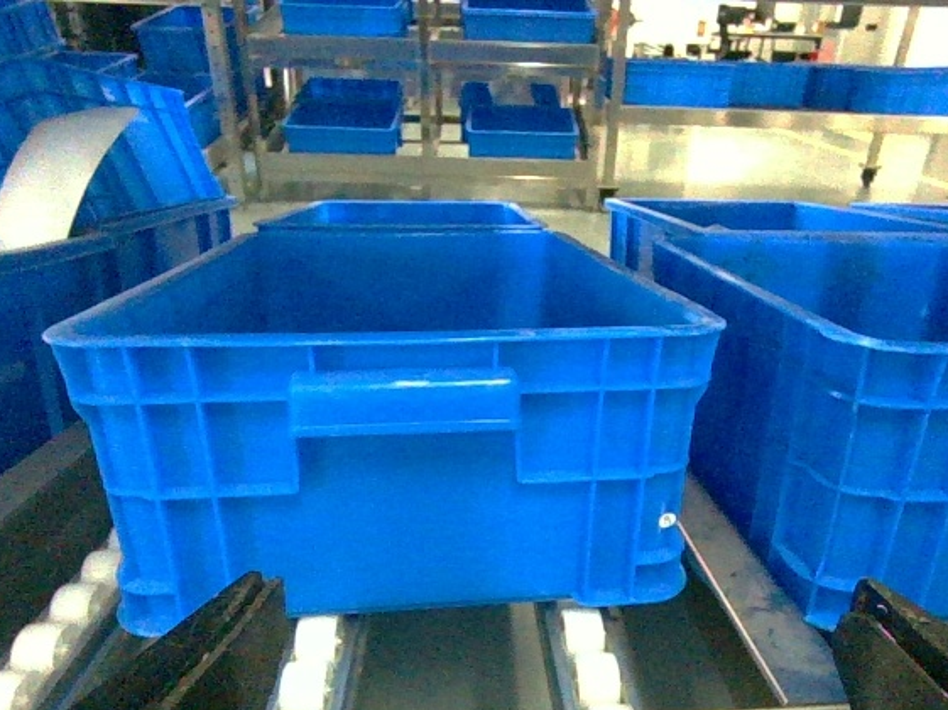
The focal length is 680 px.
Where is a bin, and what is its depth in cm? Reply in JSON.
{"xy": [381, 448], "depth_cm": 32.6}
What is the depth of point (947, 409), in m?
0.317
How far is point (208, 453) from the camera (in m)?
0.312
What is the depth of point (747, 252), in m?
0.699
